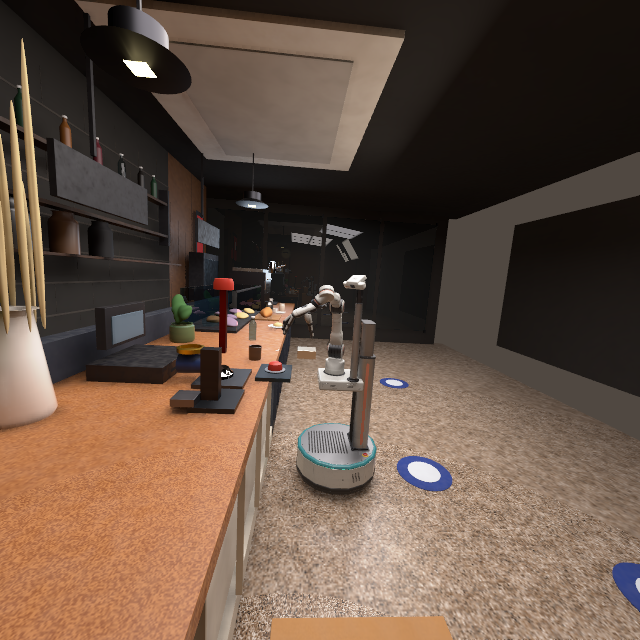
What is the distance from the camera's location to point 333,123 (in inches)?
120.07

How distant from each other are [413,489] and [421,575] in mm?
681

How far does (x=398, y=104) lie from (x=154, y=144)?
3150mm

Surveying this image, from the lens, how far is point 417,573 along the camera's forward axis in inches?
62.70

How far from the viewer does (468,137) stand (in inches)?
129.66

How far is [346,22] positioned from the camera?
1.913m

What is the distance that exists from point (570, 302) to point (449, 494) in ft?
18.820

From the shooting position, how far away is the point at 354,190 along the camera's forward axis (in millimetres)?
5527

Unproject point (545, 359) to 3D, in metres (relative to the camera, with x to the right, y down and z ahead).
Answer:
(4.952, 0.867, 6.414)

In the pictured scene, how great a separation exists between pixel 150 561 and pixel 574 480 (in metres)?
3.230

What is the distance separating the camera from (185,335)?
2383mm

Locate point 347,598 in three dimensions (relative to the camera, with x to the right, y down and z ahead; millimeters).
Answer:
(136, 1379, 1446)

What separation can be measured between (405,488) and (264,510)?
1068 millimetres

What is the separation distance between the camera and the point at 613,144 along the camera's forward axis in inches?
127.89

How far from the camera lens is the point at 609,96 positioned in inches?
97.13

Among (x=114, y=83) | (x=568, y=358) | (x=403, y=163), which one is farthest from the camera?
(x=568, y=358)

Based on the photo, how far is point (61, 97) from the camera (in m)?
2.402

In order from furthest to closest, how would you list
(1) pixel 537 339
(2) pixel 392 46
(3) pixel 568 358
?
(1) pixel 537 339, (3) pixel 568 358, (2) pixel 392 46

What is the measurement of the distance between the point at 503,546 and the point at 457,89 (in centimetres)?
343.6

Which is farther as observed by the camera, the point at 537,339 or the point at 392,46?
the point at 537,339

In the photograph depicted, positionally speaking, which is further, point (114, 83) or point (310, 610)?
point (114, 83)

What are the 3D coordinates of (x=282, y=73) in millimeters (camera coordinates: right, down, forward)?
(-300, -1975, 2340)

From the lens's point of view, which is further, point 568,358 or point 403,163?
point 568,358
